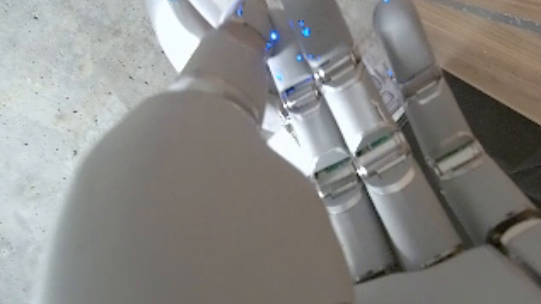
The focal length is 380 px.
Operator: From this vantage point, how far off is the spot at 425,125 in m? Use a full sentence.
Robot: In camera coordinates, the spot at 425,125 has a depth of 0.120 m.
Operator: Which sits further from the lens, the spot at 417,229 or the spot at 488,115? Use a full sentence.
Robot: Of the spot at 488,115 and the spot at 417,229, the camera is farther from the spot at 488,115.
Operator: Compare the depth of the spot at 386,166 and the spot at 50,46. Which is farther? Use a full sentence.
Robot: Measured from the camera, the farther of the spot at 386,166 and the spot at 50,46 is the spot at 50,46.
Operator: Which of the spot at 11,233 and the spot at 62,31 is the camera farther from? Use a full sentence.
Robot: Of the spot at 11,233 and the spot at 62,31, the more distant from the viewpoint is the spot at 11,233.
